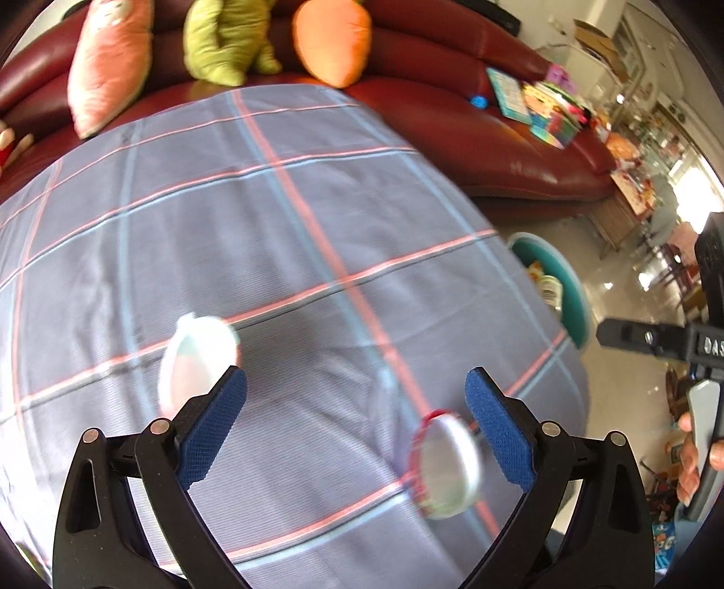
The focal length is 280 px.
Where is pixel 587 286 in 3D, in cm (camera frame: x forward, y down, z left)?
(116.9, -4.6, -133.2)

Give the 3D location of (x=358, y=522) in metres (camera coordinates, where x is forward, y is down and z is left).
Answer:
(0.132, 0.144, -0.003)

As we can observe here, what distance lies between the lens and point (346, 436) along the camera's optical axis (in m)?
0.161

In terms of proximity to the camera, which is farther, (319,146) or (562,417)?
(319,146)

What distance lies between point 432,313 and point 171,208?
0.853ft

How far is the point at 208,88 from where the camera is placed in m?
0.473

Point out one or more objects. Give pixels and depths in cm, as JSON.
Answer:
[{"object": "red sofa", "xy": [475, 135], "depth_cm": 61.9}, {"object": "grey plaid cloth", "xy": [281, 253], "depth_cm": 21.9}]

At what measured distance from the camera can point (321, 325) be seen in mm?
197

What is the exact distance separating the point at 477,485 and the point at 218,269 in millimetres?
246

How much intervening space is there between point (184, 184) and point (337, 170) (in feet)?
0.556

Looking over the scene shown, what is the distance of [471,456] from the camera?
151 millimetres

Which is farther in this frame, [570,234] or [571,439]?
[570,234]

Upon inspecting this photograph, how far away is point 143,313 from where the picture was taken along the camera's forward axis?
166 mm

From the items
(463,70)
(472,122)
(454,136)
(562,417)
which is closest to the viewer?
(562,417)

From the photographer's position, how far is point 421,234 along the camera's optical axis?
0.265 meters

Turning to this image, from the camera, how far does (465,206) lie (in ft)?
1.019

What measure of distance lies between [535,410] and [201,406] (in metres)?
0.253

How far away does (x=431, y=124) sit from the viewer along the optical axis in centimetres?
58.4
